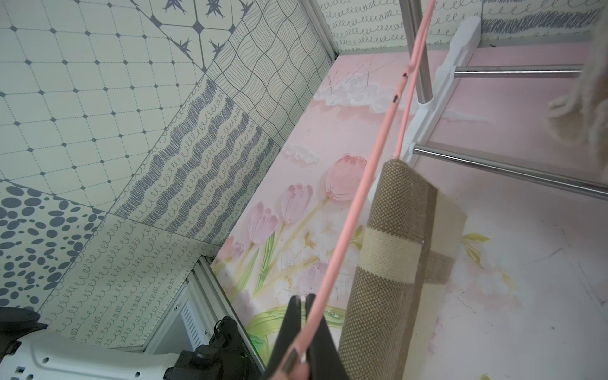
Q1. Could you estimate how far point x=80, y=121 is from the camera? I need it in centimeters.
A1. 38 cm

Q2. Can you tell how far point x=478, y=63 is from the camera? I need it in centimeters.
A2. 40 cm

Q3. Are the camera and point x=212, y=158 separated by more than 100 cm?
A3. no

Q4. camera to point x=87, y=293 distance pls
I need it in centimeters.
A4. 48 cm

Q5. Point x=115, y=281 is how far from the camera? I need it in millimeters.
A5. 510 mm

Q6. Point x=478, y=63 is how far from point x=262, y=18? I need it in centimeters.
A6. 49 cm

